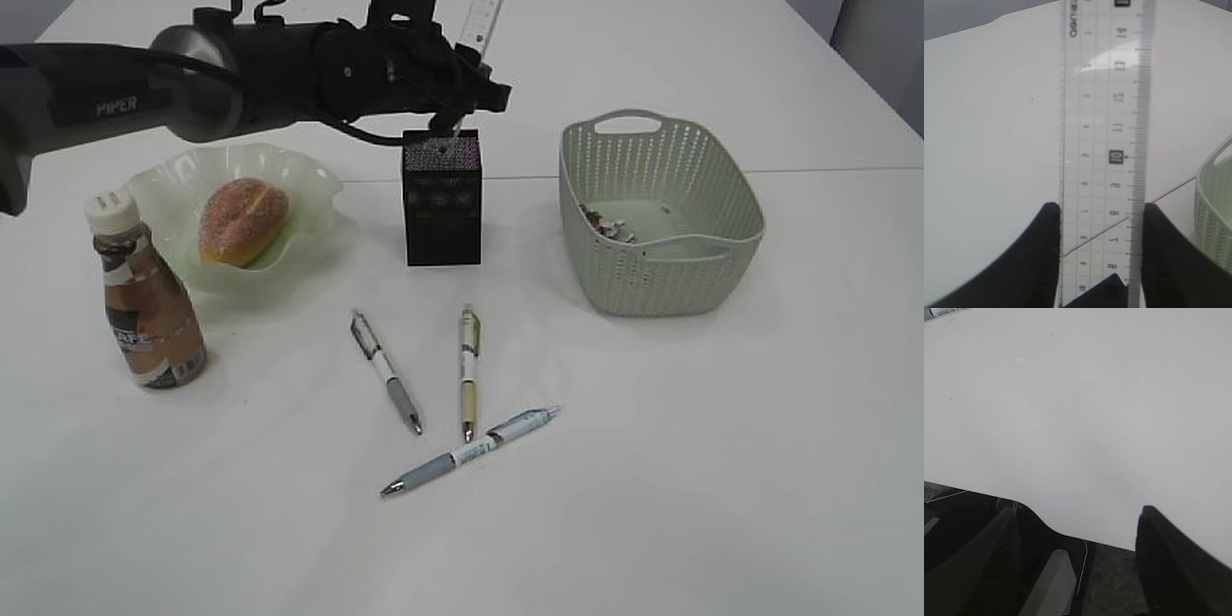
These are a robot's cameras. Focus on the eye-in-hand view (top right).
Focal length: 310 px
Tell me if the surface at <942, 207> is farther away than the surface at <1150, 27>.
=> yep
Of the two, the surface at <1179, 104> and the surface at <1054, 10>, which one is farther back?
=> the surface at <1054, 10>
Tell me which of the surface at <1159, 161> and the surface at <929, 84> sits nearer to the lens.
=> the surface at <1159, 161>
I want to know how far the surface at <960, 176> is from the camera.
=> 38.4 cm
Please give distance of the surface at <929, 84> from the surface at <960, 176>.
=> 24.2 cm
